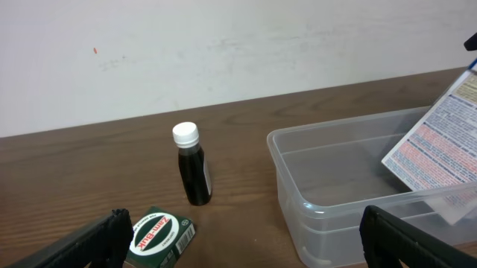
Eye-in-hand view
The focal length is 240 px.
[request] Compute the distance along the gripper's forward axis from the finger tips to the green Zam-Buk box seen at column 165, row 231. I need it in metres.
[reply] 0.130 m
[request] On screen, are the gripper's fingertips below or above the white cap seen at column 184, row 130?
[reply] Below
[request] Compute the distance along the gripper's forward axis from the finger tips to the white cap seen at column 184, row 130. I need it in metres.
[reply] 0.199 m
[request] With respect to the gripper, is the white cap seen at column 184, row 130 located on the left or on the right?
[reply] Left
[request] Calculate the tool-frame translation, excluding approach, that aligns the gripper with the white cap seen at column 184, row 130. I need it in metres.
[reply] Left by 0.068 m, down by 0.054 m
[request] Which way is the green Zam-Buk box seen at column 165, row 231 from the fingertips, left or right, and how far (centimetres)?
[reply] Left by 8.6 cm
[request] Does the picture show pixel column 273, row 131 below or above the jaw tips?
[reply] Above
